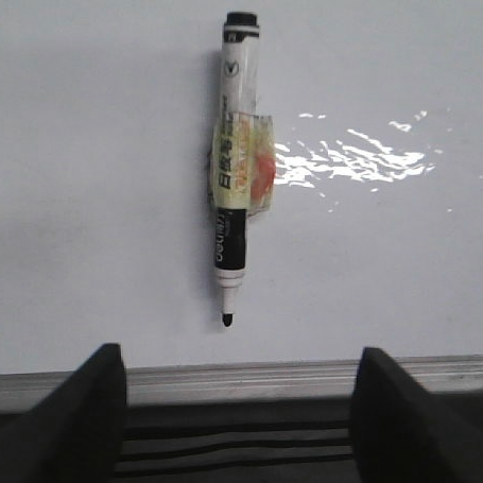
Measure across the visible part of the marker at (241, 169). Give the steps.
Real size ≈ 3.1 cm
Opposite edges: (209, 169), (275, 169)
Size in the image = 275 − 209 = 66 px
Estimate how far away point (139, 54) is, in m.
0.233
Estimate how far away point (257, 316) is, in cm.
25.8
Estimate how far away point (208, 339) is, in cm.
25.9
